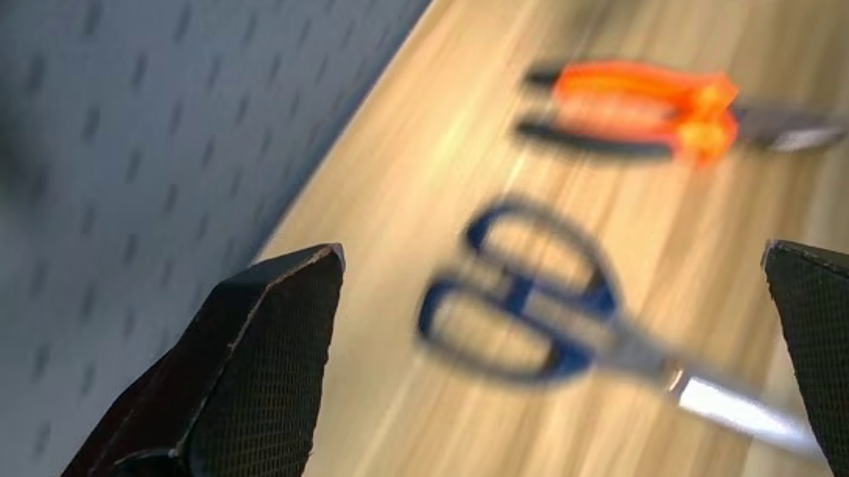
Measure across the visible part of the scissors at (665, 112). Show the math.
True size ~ 13.5 cm
Edge pixels: (553, 100), (846, 133)
Apparent size = sqrt((846 - 553)**2 + (133 - 100)**2) = 295 px
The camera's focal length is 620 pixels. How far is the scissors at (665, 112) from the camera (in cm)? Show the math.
Depth = focal length * true size / apparent size = 620 * 13.5 / 295 = 28.4 cm
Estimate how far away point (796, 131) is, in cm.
27.9
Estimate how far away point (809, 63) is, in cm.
29.8
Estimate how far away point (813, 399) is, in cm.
8.9
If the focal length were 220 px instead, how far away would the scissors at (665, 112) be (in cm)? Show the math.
Depth = focal length * true size / apparent size = 220 * 13.5 / 295 = 10.1 cm
